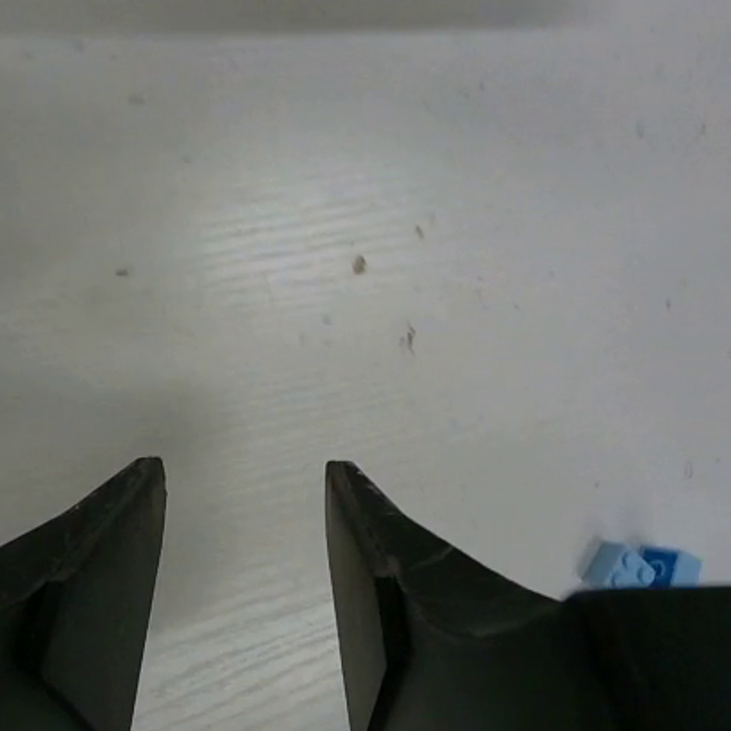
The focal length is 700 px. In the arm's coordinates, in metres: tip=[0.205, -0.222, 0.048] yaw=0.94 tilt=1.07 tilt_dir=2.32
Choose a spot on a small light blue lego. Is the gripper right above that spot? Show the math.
Small light blue lego: pixel (617, 567)
Spot straight below the gripper: (207, 481)
Error right in the image ~ 0.134 m
Error up in the image ~ -0.027 m
Image right, in the arm's axes = (cos(yaw), sin(yaw)) = (cos(0.94), sin(0.94)) = (0.590, 0.808)
Image up, in the arm's axes = (-sin(yaw), cos(yaw)) = (-0.808, 0.590)
Move = error right * image right + error up * image up = 0.134 * (0.590, 0.808) + (-0.027) * (-0.808, 0.590) = (0.101, 0.092) m
Goal = tip + move = (0.205, -0.222) + (0.101, 0.092) = (0.306, -0.130) m
Length of the move = sqrt(0.101**2 + 0.092**2) = 0.137 m
Lined up (within 0.02 m)? 0.137 >= 0.02, so no
